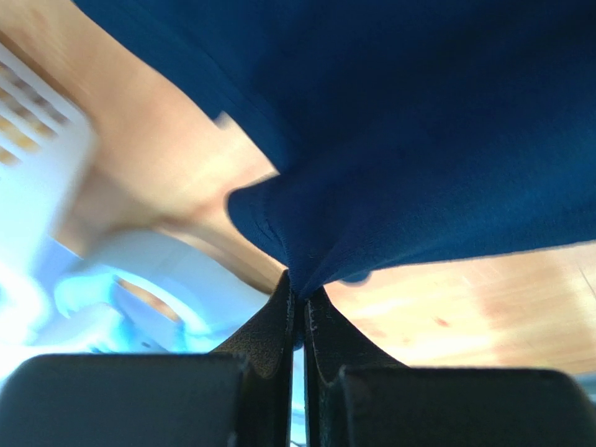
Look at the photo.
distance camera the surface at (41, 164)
about 187 mm
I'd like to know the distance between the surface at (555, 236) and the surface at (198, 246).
about 213 mm
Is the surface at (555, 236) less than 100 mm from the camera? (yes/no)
no
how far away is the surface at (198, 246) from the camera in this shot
about 283 mm
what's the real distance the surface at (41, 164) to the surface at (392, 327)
about 236 mm
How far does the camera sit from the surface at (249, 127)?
about 200 mm
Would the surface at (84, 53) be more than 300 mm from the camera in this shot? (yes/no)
no
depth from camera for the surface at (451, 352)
about 292 mm
